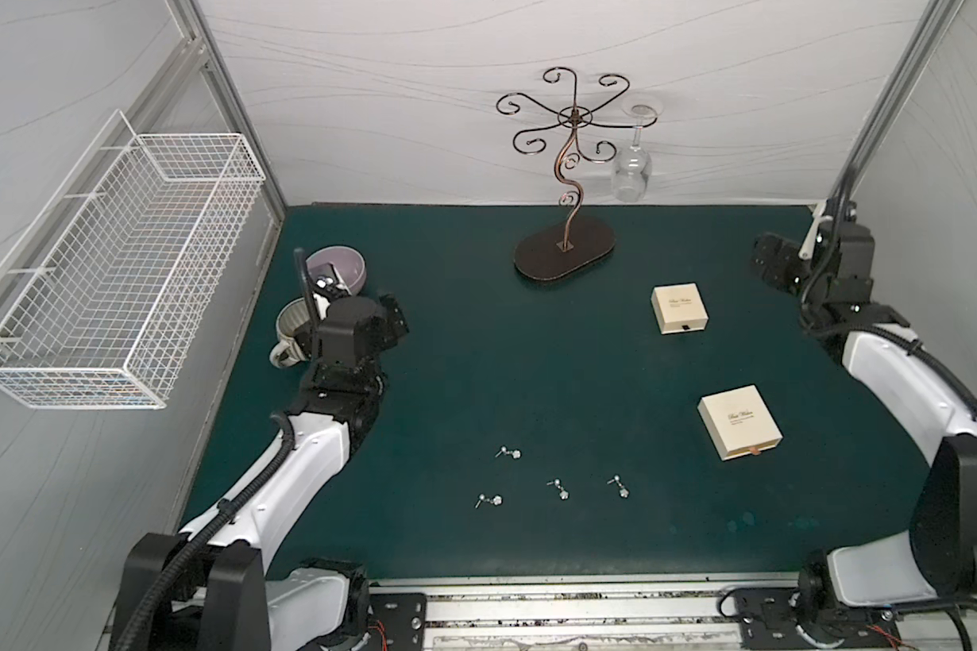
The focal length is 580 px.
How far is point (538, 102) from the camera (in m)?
0.957
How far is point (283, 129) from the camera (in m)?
1.098
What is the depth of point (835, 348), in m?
0.648
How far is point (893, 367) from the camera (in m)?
0.564
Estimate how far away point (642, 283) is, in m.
1.074
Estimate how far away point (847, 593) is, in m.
0.630
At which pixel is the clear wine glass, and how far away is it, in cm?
(634, 166), 98.3 cm
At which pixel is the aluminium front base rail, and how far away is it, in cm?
(679, 622), 76.7 cm
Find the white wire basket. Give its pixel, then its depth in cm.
(175, 215), 78.3 cm
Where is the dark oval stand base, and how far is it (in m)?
(550, 252), 1.143 m
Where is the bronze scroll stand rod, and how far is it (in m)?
(579, 201), 1.073 m
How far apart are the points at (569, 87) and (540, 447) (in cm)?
59.1
